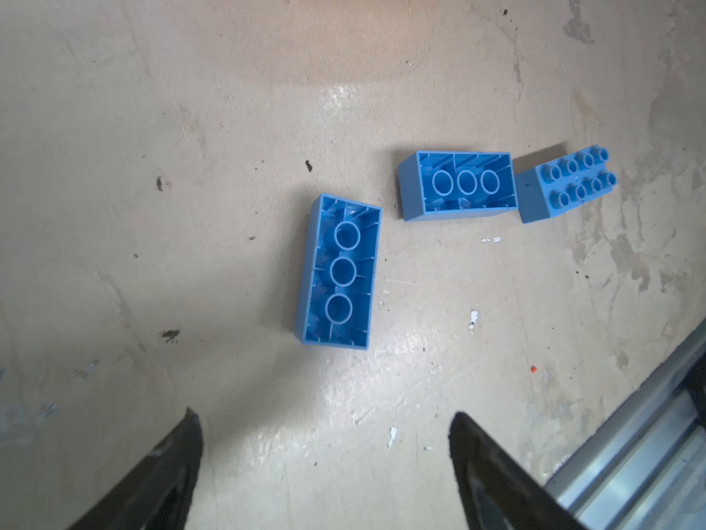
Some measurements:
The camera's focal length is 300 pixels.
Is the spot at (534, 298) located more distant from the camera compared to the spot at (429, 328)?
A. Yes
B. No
A
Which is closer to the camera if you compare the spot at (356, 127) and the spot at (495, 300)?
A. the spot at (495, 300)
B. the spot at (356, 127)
B
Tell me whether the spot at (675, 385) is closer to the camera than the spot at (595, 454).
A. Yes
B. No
B
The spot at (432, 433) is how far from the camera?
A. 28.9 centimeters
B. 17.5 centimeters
B
